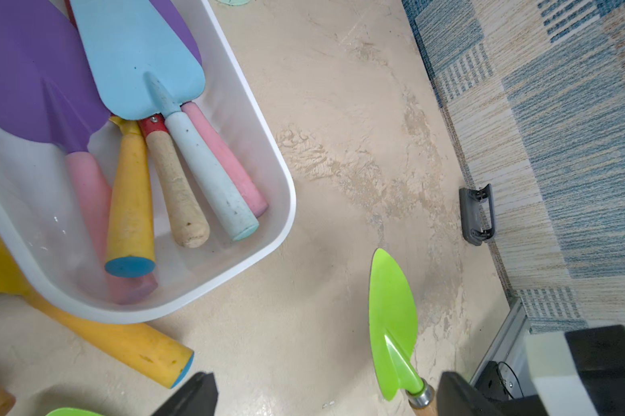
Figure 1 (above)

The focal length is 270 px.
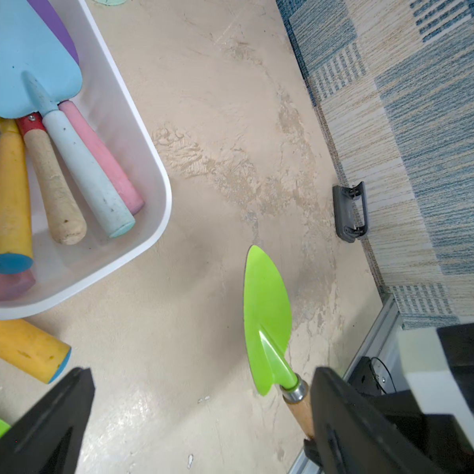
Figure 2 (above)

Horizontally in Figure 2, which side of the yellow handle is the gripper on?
right
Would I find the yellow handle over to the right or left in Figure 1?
left
